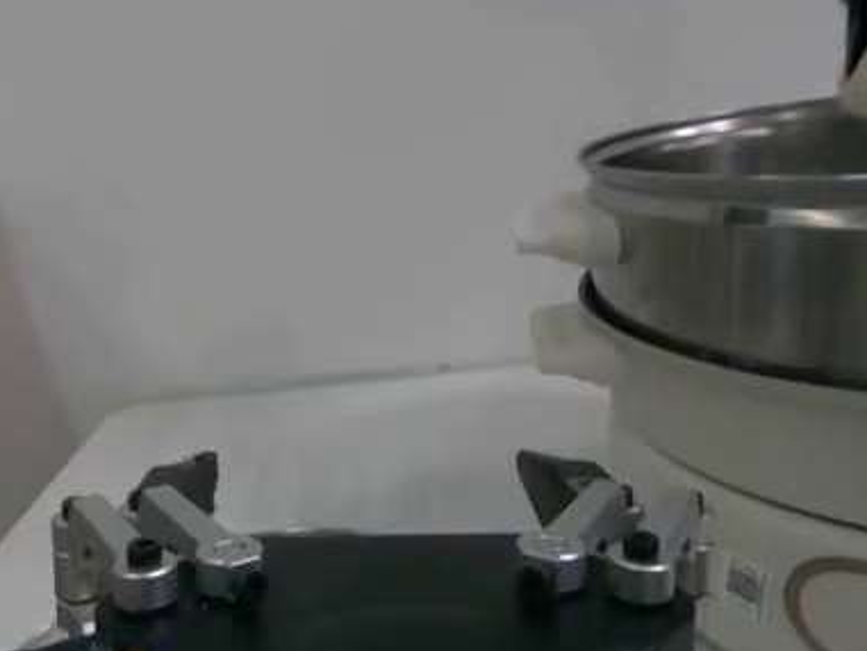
To fit around the handle located at (563, 228), the fingers should spread 0.048m.
